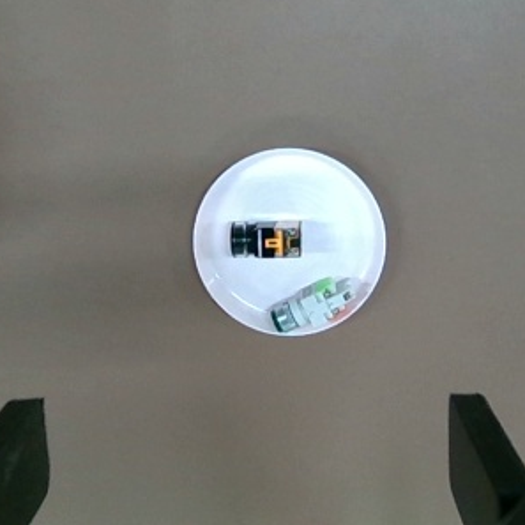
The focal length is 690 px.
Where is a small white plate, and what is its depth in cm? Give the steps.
Position in the image: (274, 184)
Opposite edges: (193, 242), (384, 242)
Apparent span = 384 - 193 = 191 px
Actual span: about 18.4 cm
Depth = focal length * actual span / apparent span = 690 * 18.4 / 191 = 66.5 cm
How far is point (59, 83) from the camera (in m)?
0.661
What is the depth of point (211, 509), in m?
0.713
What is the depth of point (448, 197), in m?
0.663
